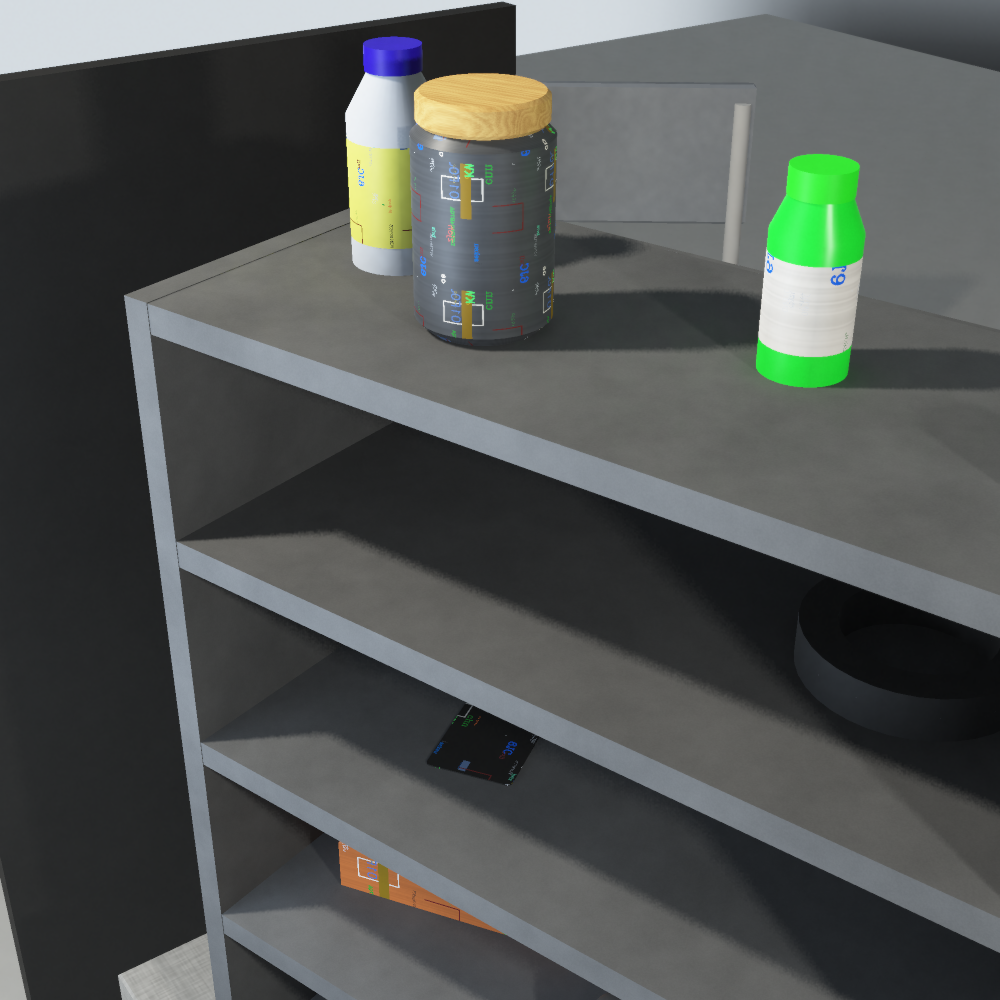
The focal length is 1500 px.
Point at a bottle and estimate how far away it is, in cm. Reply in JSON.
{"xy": [383, 155], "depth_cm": 76.5}
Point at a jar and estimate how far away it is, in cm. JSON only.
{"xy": [483, 207], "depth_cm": 67.7}
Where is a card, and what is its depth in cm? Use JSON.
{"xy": [483, 747], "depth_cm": 89.8}
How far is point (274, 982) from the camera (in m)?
1.046
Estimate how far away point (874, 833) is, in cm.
62.9
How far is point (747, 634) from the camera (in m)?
0.756
